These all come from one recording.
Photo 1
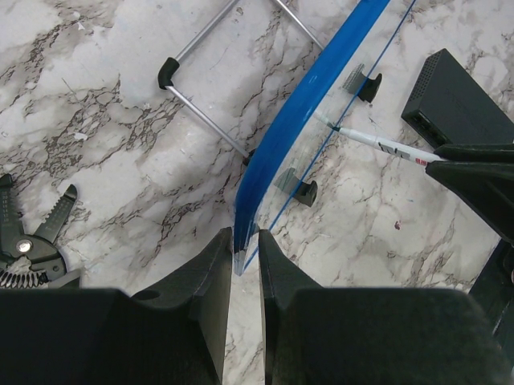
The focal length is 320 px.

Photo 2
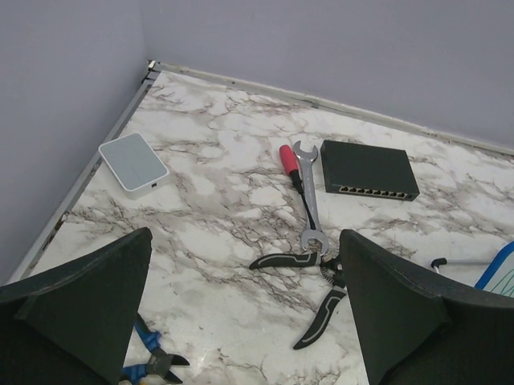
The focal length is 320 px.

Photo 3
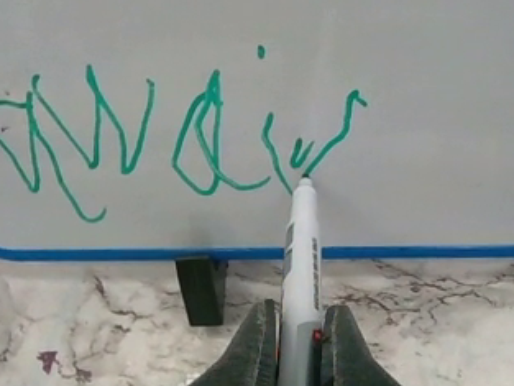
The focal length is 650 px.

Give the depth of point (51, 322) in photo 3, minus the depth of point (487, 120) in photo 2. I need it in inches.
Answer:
-15.0 inches
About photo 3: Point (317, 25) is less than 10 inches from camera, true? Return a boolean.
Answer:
True
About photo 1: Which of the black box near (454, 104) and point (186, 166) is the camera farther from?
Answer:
The black box near (454, 104)
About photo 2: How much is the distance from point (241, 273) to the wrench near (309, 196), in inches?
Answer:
6.6 inches
